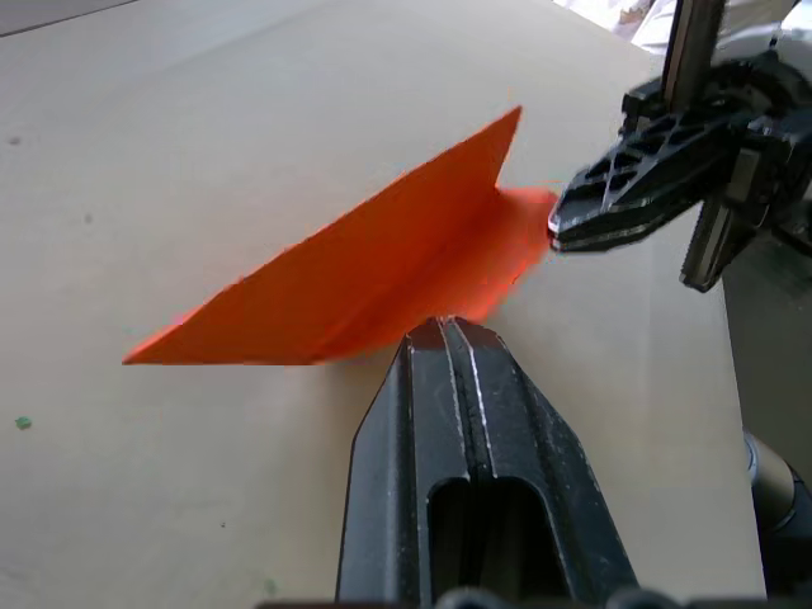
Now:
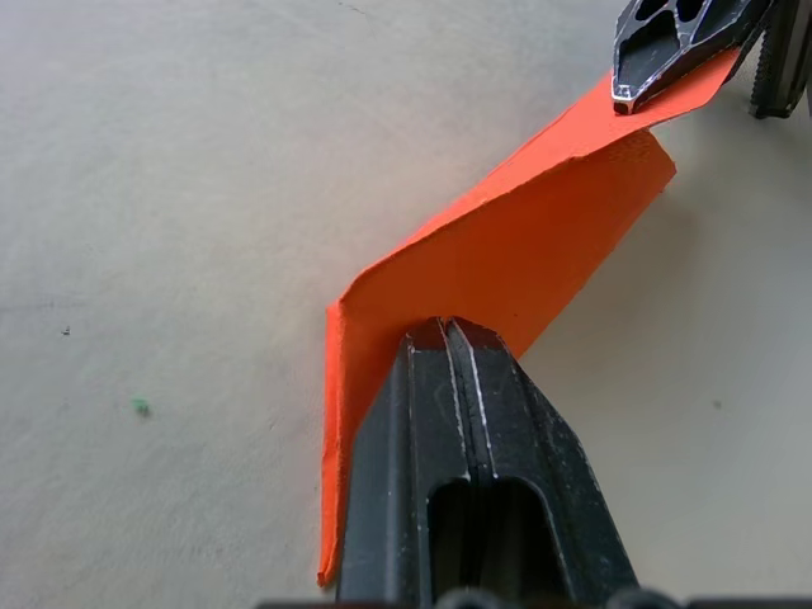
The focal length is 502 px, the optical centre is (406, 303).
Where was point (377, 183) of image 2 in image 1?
hidden
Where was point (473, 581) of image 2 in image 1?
on the gripper
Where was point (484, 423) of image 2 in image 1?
on the gripper
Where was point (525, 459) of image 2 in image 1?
on the gripper
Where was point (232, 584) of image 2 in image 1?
out of view
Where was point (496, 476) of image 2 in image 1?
on the gripper
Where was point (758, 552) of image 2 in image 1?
out of view
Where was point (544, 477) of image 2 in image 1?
on the gripper
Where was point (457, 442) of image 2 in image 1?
on the gripper
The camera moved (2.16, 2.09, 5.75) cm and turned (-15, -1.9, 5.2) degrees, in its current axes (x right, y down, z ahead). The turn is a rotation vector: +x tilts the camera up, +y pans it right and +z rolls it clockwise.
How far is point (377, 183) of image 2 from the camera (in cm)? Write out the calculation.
In image 1: hidden, so can't triangulate
Depth ≈ 12.6 cm
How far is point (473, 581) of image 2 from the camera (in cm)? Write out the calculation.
In image 1: it moves with the camera, so can't triangulate
Depth ≈ 6.0 cm
